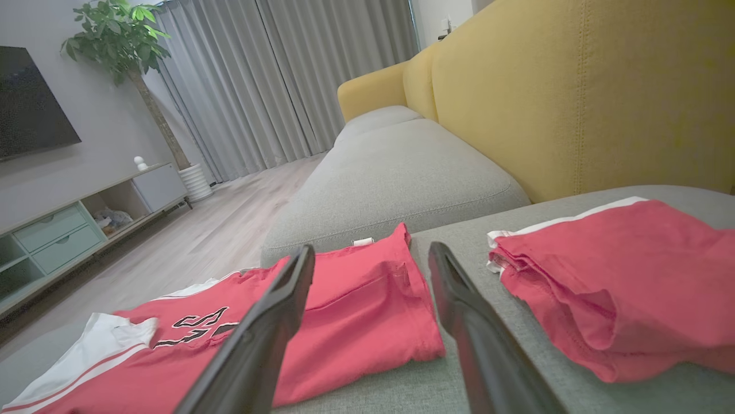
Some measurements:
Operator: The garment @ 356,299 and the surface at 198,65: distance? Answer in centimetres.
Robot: 402.1 centimetres.
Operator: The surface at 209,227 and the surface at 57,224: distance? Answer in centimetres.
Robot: 85.1 centimetres.
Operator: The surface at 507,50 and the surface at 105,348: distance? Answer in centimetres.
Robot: 78.4 centimetres.
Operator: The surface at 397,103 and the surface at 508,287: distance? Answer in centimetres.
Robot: 258.7 centimetres.
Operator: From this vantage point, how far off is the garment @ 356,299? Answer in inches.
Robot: 9.6 inches.
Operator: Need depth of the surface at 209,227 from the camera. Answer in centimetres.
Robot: 203.7 centimetres.
